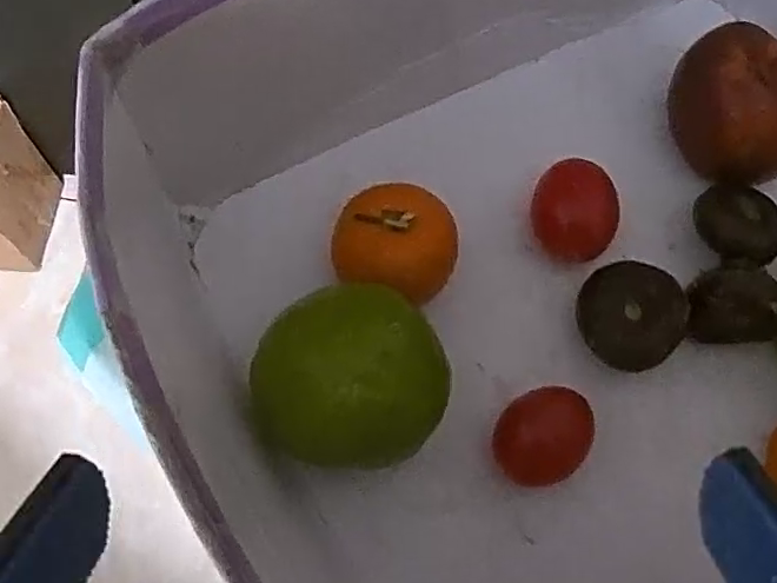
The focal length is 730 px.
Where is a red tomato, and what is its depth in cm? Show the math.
Pixel: (543, 435)
Edge pixels: (504, 475), (583, 396)
Size in pixels = √((583 − 504)² + (475 − 396)²) = 112 px
Real size ≈ 3.6 cm
Distance from the camera = focal length × real size / size in pixels = 730 × 3.6 / 112 = 23.5 cm
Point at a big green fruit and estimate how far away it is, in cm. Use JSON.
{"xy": [349, 376], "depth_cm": 20.2}
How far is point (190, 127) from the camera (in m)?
0.22
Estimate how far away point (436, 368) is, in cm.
21.2
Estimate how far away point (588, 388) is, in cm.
25.8
